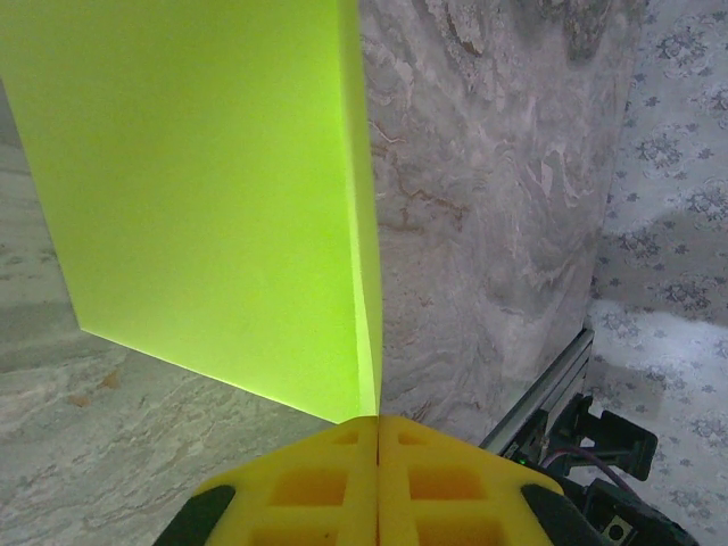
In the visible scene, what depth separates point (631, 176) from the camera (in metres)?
0.566

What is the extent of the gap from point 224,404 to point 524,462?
14.76 inches

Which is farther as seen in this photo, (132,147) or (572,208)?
(572,208)

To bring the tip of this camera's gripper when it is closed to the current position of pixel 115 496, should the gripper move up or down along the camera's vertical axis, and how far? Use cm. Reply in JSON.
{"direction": "down", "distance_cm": 2.5}

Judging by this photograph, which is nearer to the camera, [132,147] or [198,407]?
[132,147]

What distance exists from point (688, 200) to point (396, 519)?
62.4 cm

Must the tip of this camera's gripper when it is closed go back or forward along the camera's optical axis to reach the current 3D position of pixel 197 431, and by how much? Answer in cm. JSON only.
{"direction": "forward", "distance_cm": 4.3}

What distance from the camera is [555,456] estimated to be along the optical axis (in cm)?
53.0

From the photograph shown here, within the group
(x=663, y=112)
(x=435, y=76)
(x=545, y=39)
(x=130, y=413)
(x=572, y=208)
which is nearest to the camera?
(x=130, y=413)

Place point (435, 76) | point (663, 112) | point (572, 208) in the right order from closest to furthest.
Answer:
point (435, 76), point (572, 208), point (663, 112)

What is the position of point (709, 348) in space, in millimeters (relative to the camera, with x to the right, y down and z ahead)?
(428, 94, 556)

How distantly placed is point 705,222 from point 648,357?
0.631 ft

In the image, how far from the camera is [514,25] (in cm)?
23.8

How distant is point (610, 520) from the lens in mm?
334

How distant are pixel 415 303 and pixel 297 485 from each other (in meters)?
0.155

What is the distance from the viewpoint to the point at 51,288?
0.097 meters

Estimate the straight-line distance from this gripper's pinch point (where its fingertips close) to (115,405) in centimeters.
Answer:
7.0

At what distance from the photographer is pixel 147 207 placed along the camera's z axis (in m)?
0.097

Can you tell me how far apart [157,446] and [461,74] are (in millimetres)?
194

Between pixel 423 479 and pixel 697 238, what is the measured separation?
24.17 inches

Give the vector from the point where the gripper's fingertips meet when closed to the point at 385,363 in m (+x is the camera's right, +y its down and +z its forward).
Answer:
(0.006, 0.007, 0.119)

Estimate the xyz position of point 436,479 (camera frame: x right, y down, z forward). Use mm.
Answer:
(11, 33, 72)

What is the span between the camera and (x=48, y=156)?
90 mm

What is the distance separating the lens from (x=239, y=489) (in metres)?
0.063

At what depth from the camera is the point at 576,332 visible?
0.543m

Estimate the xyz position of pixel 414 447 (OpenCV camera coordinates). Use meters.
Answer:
(0.008, 0.029, 0.075)

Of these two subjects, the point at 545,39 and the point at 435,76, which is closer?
the point at 435,76
